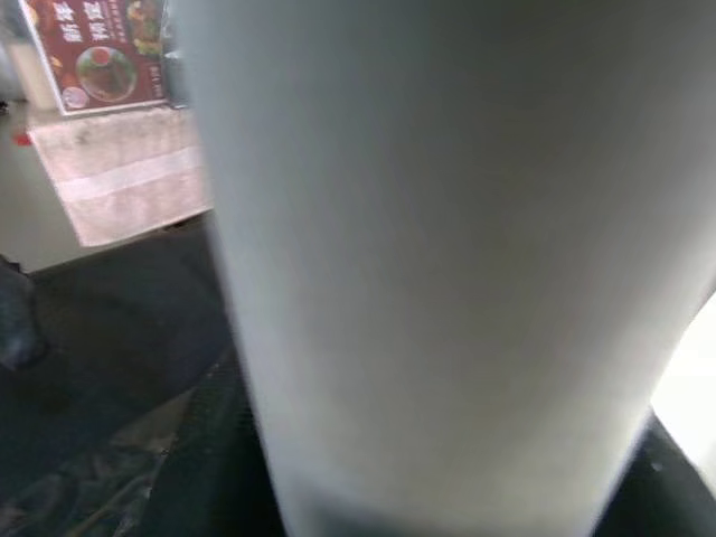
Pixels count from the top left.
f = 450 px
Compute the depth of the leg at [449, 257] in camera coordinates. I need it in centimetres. Approximately 4.7 cm.
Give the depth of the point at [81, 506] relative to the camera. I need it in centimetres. It's about 20.2 cm away.
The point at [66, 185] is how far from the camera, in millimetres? It's 668 mm away.
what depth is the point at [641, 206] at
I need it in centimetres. Depth: 4.5 cm.
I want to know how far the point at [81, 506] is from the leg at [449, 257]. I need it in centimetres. Straight line: 23.1 cm.
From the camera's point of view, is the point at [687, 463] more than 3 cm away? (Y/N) Y
